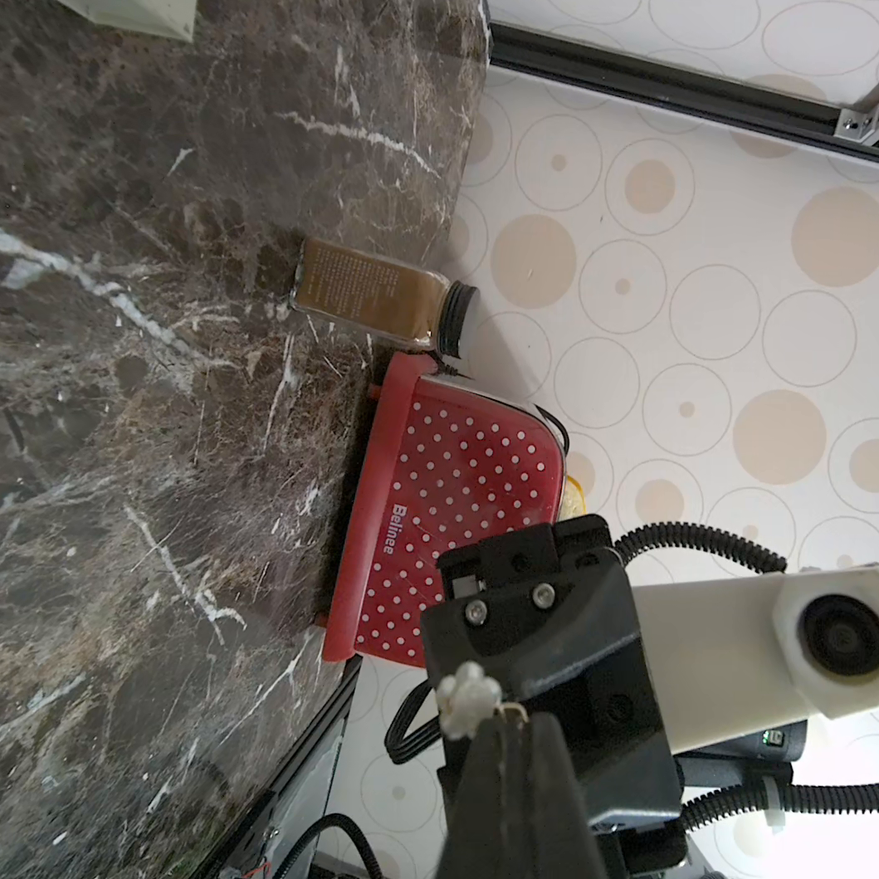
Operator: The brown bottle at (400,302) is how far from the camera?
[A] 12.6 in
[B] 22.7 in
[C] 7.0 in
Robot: A
